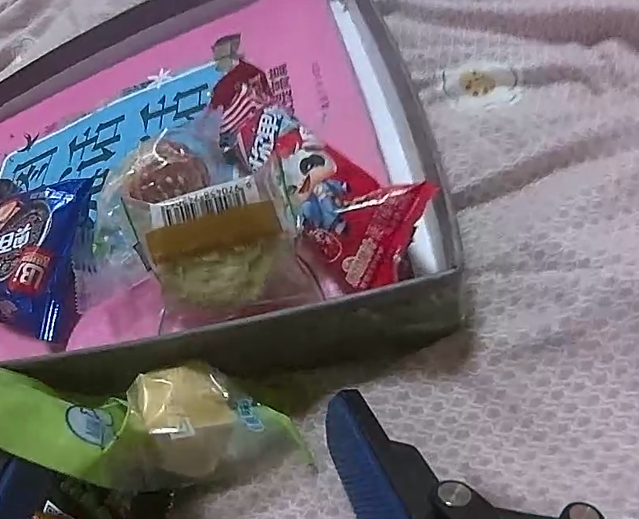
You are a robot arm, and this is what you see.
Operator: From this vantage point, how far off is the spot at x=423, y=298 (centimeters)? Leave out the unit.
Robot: 11.3
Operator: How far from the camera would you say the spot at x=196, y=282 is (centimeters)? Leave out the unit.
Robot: 12.8
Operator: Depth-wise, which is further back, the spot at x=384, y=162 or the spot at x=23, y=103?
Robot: spot at x=23, y=103
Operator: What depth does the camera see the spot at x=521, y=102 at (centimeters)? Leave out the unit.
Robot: 16.3
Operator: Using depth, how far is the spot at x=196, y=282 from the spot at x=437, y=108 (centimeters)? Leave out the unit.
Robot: 11.4
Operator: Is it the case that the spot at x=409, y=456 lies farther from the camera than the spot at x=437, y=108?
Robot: No.
